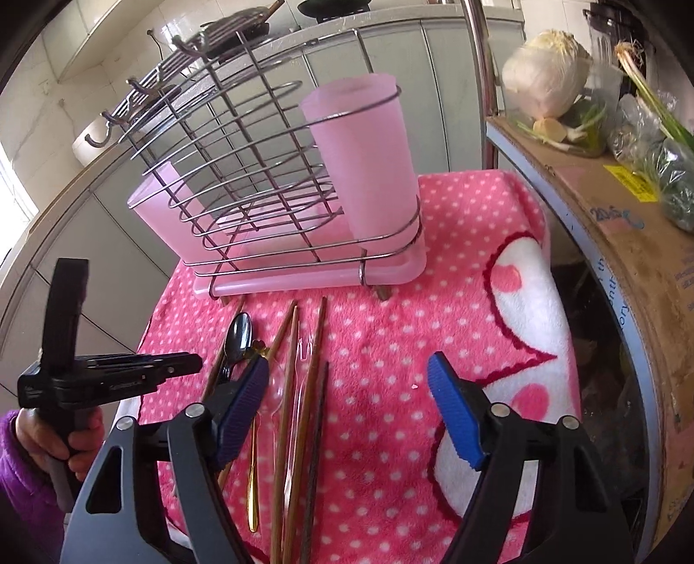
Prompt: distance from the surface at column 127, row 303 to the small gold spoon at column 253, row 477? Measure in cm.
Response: Roughly 91.6 centimeters.

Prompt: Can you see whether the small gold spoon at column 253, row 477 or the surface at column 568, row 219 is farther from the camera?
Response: The surface at column 568, row 219 is deeper.

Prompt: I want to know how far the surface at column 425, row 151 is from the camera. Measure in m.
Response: 0.892 meters or so.

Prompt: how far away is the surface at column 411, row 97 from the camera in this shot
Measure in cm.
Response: Maybe 72.4 centimeters.

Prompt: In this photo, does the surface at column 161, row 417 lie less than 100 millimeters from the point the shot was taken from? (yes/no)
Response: no

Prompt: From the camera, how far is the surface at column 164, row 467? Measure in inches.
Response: Around 7.1 inches.

